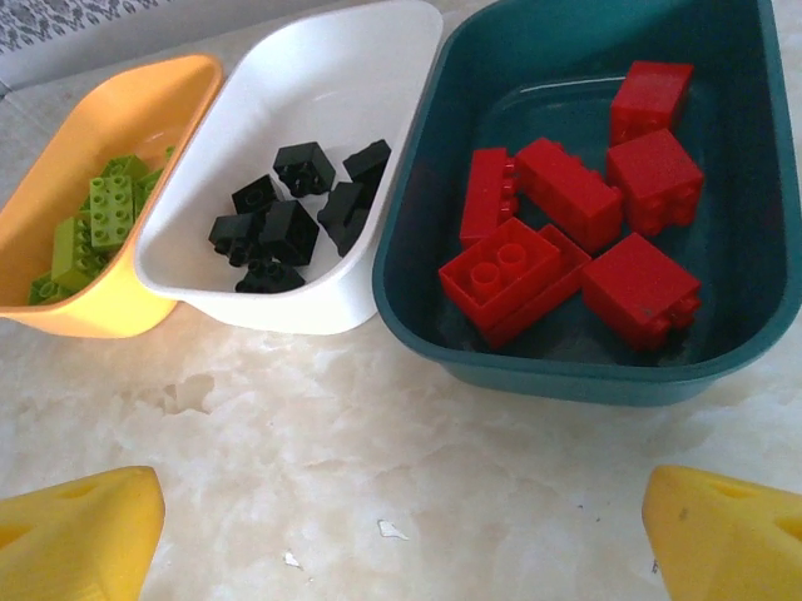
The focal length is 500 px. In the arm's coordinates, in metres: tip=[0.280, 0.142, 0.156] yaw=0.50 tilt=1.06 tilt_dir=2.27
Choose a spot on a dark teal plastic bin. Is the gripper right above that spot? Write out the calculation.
Dark teal plastic bin: at (564, 371)
Going straight down, the gripper lands at: (517, 561)
Error right in the image ≈ 0.034 m
Error up in the image ≈ 0.053 m
Image right, in the arm's axes = (cos(yaw), sin(yaw)) = (cos(0.50), sin(0.50)) = (0.878, 0.479)
Image up, in the arm's axes = (-sin(yaw), cos(yaw)) = (-0.479, 0.878)
Move = error right × image right + error up × image up = 0.034 × (0.878, 0.479) + 0.053 × (-0.479, 0.878) = (0.004, 0.063) m
Goal = tip + move = (0.280, 0.142) + (0.004, 0.063) = (0.284, 0.205) m
Length of the move = √(0.004² + 0.063²) = 0.063 m
Lined up (within 0.02 m)? 0.063 ≥ 0.02, so no
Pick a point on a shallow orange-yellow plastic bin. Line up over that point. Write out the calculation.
Shallow orange-yellow plastic bin: at (114, 306)
Going straight down, the gripper lands at: (517, 561)
Error right in the image ≈ -0.227 m
Error up in the image ≈ 0.149 m
Image right, in the arm's axes = (cos(yaw), sin(yaw)) = (cos(0.50), sin(0.50)) = (0.878, 0.479)
Image up, in the arm's axes = (-sin(yaw), cos(yaw)) = (-0.479, 0.878)
Move = error right × image right + error up × image up = -0.227 × (0.878, 0.479) + 0.149 × (-0.479, 0.878) = (-0.271, 0.022) m
Goal = tip + move = (0.280, 0.142) + (-0.271, 0.022) = (0.009, 0.164) m
Length of the move = √((-0.271)² + 0.022²) = 0.272 m
Lined up before moving (within 0.02 m)? 0.272 ≥ 0.02, so no
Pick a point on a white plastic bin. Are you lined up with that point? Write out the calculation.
White plastic bin: at (312, 75)
Going straight down, the gripper lands at: (517, 561)
Error right in the image ≈ -0.112 m
Error up in the image ≈ 0.353 m
Image right, in the arm's axes = (cos(yaw), sin(yaw)) = (cos(0.50), sin(0.50)) = (0.878, 0.479)
Image up, in the arm's axes = (-sin(yaw), cos(yaw)) = (-0.479, 0.878)
Move = error right × image right + error up × image up = -0.112 × (0.878, 0.479) + 0.353 × (-0.479, 0.878) = (-0.267, 0.256) m
Goal = tip + move = (0.280, 0.142) + (-0.267, 0.256) = (0.013, 0.398) m
Length of the move = √((-0.267)² + 0.256²) = 0.370 m
Lined up (within 0.02 m)? 0.370 ≥ 0.02, so no
